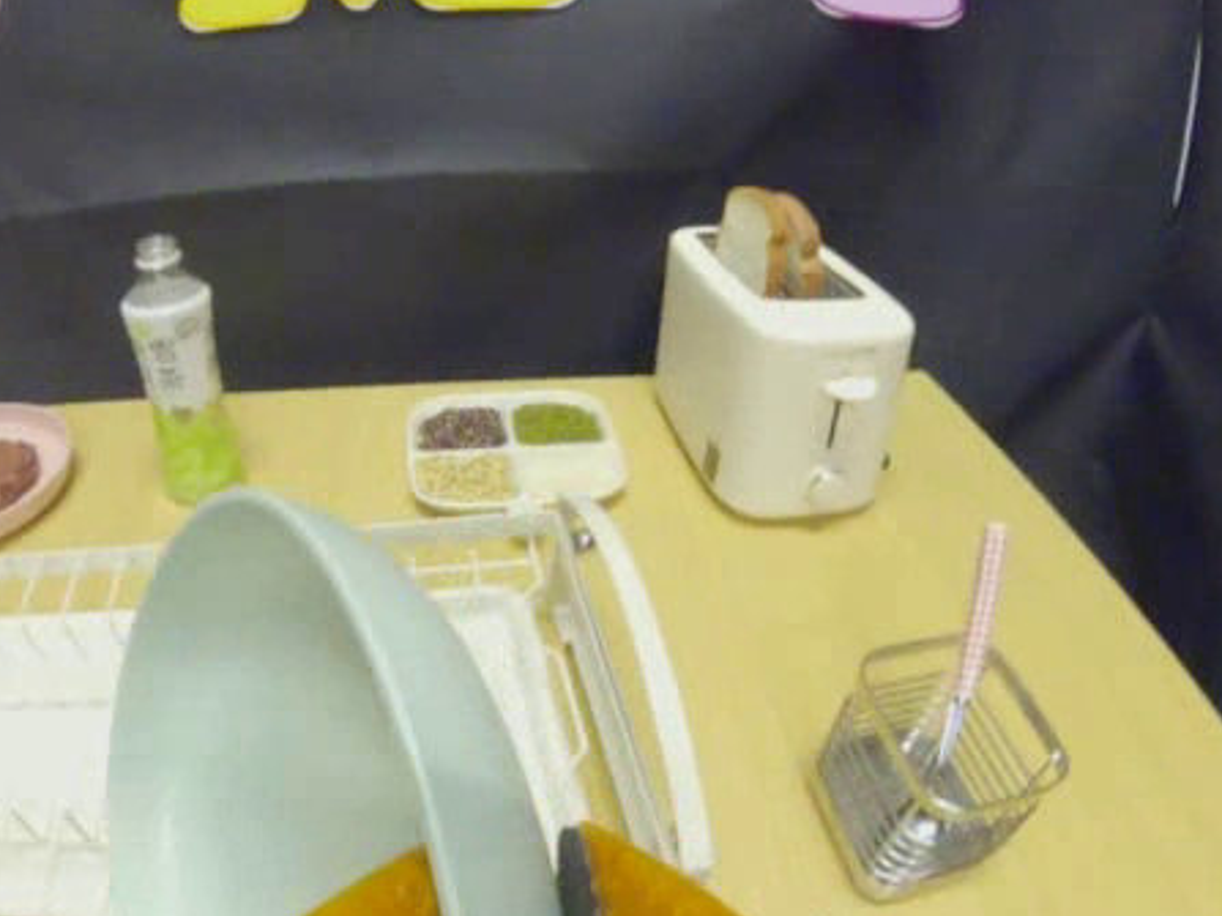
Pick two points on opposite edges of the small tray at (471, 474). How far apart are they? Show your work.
Real size ≈ 16.8 cm
Opposite edges: (405, 456), (620, 440)
Apparent size = √((620 − 405)² + (456 − 440)²) = 216 px
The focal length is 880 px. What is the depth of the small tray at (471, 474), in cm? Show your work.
Depth = focal length × real size ÷ apparent size = 880 × 16.8 ÷ 216 = 68.4 cm
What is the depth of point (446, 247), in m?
0.768
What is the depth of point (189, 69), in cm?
63.5
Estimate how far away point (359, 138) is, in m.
0.697
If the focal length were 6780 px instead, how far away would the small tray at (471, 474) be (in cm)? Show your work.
Depth = focal length × real size ÷ apparent size = 6780 × 16.8 ÷ 216 = 527.3 cm
